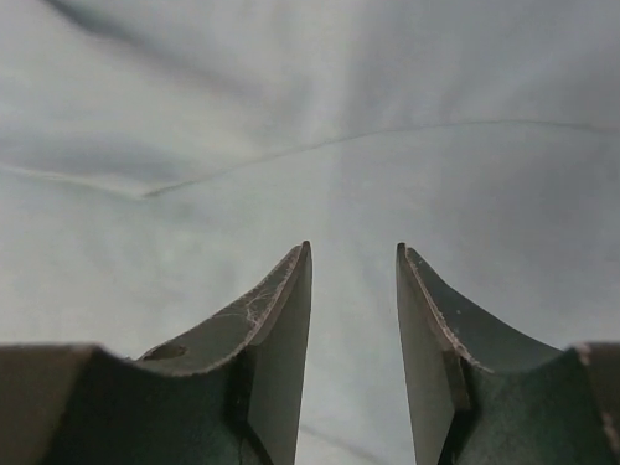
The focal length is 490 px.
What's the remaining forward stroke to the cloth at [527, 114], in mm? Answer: about 75 millimetres
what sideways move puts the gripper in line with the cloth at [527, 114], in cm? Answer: 7.3 centimetres right
